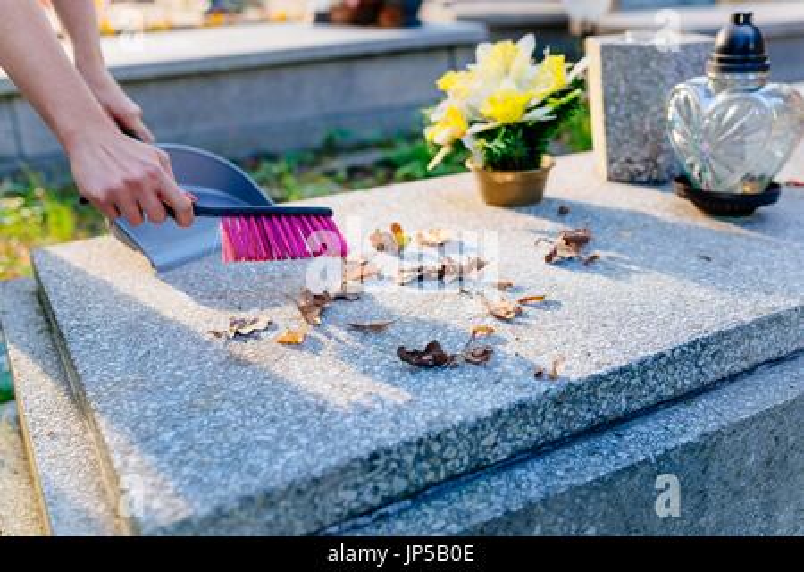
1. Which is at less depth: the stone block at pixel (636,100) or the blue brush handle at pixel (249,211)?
The blue brush handle, I think.
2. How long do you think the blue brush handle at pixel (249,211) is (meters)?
I'd say 0.252 m.
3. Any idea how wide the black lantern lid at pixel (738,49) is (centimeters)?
Looks like 7.3 cm.
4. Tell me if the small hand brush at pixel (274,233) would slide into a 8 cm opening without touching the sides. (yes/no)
yes
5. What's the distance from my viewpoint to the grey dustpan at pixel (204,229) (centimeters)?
It's roughly 163.2 cm from the lens.
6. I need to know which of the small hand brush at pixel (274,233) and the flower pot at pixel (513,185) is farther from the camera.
I'd go with the flower pot.
